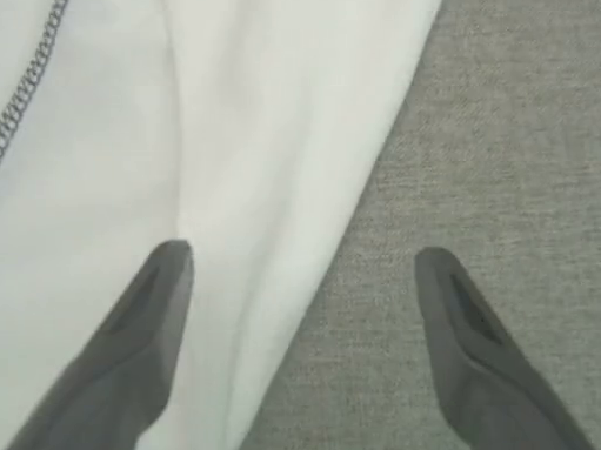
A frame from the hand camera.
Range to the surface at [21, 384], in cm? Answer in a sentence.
In this image, the depth of the surface at [21, 384] is roughly 12.7 cm.
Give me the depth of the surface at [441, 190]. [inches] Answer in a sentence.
The range from the camera to the surface at [441, 190] is 5.4 in.
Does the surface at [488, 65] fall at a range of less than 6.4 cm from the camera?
No
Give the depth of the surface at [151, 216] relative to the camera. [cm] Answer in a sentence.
The camera is separated from the surface at [151, 216] by 13.1 cm.
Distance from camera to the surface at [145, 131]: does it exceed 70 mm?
Yes
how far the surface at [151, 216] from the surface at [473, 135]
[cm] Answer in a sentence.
The direct distance between the surface at [151, 216] and the surface at [473, 135] works out to 7.9 cm.
